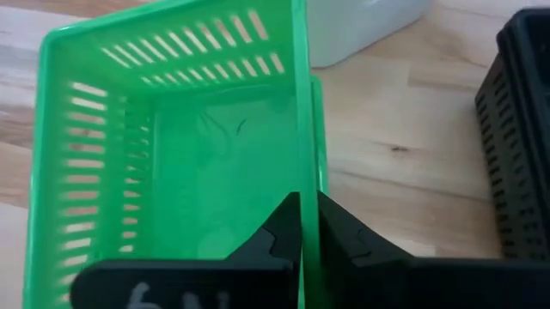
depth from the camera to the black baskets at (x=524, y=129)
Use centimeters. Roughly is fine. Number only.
14

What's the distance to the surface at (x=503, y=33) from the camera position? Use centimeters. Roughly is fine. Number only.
16

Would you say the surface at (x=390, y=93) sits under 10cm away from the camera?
No

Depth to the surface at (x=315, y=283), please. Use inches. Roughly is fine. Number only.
3

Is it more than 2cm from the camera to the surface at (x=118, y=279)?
Yes

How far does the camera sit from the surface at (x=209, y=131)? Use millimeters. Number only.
163

